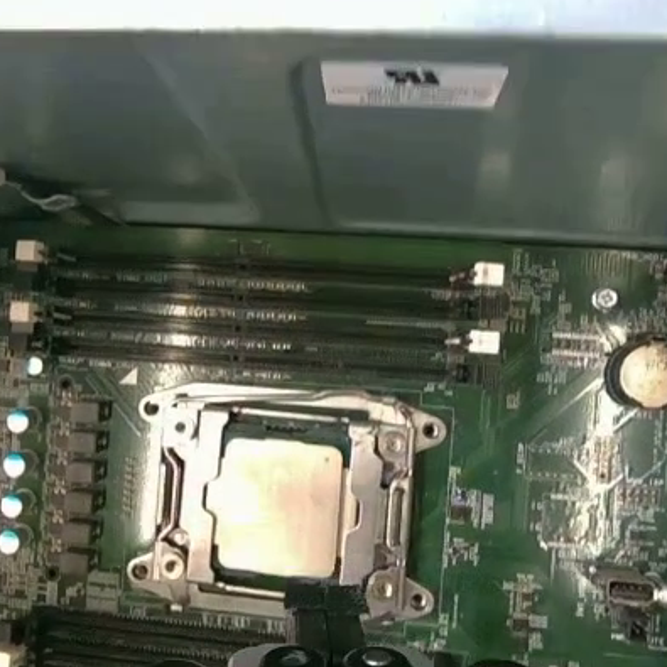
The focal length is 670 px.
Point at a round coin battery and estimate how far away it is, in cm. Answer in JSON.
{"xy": [649, 375], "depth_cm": 20.9}
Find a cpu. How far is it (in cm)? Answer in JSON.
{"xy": [277, 507], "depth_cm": 21.9}
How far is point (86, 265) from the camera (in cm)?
23.5
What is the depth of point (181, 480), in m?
0.226
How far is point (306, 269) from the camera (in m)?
0.227
